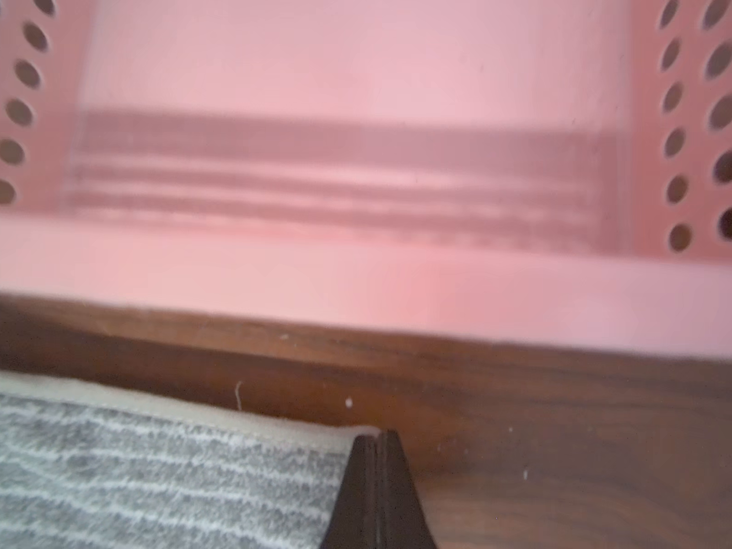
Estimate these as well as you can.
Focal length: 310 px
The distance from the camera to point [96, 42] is 13.6 cm.
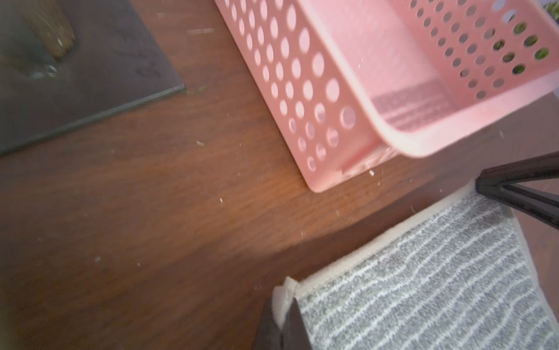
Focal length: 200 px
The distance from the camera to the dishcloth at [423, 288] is 13.2 cm.
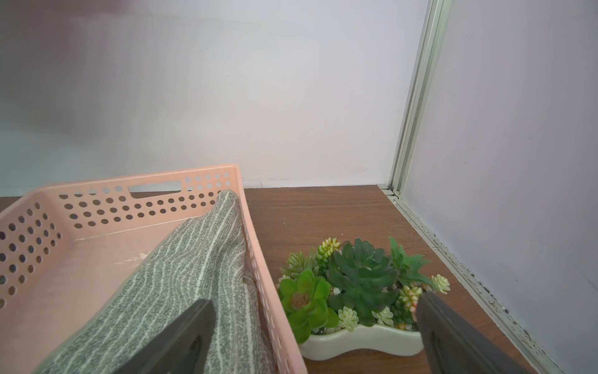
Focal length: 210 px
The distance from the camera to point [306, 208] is 43.3 cm.
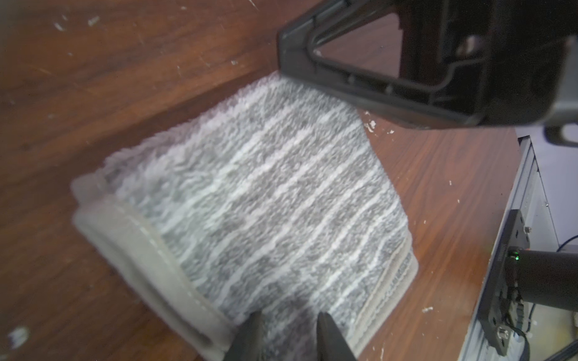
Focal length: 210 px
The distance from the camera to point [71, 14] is 7.8 cm.
